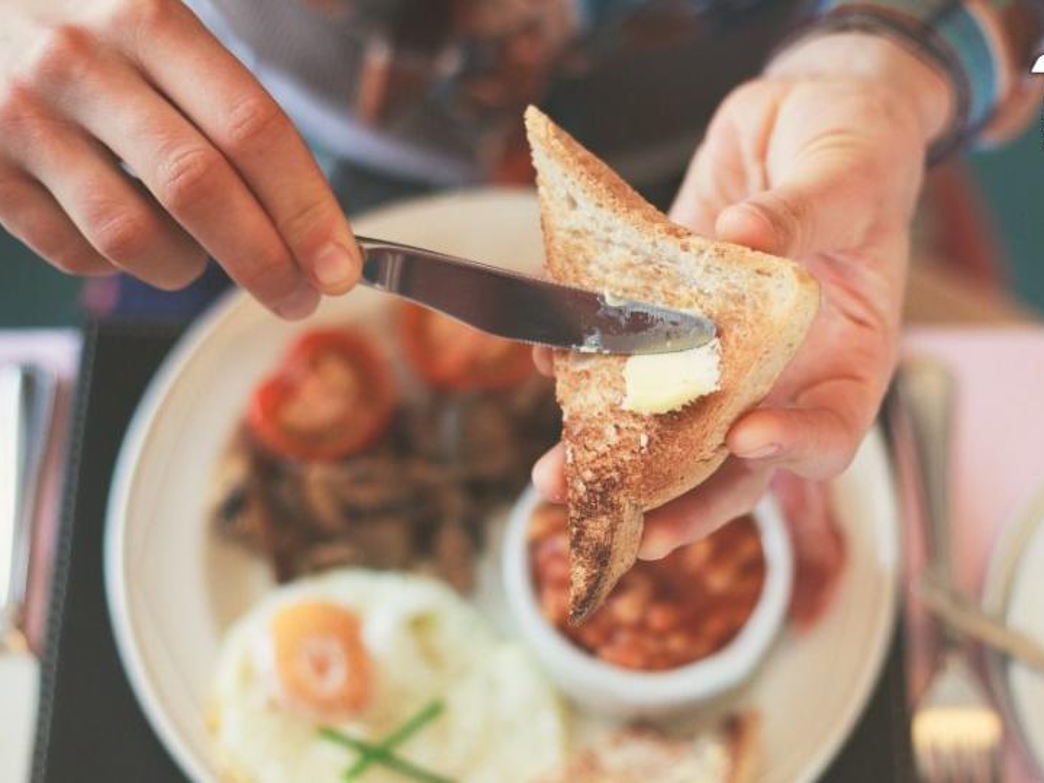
The distance from the sliced tomato at pixel (324, 398) to the white ramekin at pixel (648, 685) is 0.17 m.
The distance from the triangular toast slice at pixel (595, 386) to the table knife at pixel (528, 303) is 0.03 m.
The distance from point (139, 12) to the pat of butter at pixel (672, 379) is 0.17 m.
The distance from point (25, 167) to point (663, 34) is 0.27 m.
The sliced tomato at pixel (324, 398) is farther from the camera than the pat of butter at pixel (672, 379) by 0.17 m.
Of the table knife at pixel (528, 303) and the white ramekin, the camera is farther from the white ramekin.
When point (366, 122) and point (25, 167) are compared by camera distance, the farther is point (366, 122).
The camera is separated from point (663, 34) by 0.62 m.
